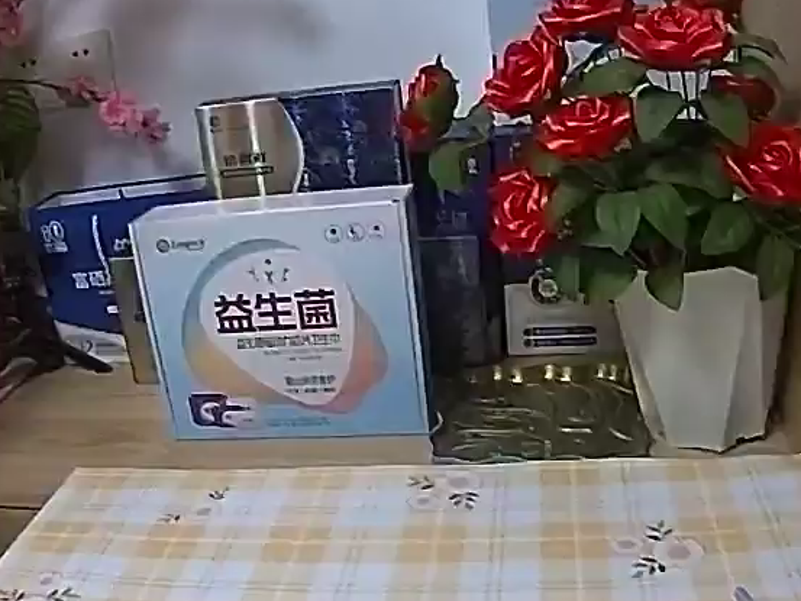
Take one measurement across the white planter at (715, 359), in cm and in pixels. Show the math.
Actual size ~ 13.1 cm
Opposite edges: (633, 372), (779, 349)
Apparent size = sqrt((779 - 633)**2 + (372 - 349)**2) = 148 px
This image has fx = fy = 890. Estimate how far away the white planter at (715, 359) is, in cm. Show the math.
Distance = focal length * actual size / apparent size = 890 * 13.1 / 148 = 78.8 cm
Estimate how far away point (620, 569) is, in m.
0.601
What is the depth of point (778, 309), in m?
0.731
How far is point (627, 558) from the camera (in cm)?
61.2
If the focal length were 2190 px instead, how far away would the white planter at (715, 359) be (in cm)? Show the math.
Distance = focal length * actual size / apparent size = 2190 * 13.1 / 148 = 193.8 cm
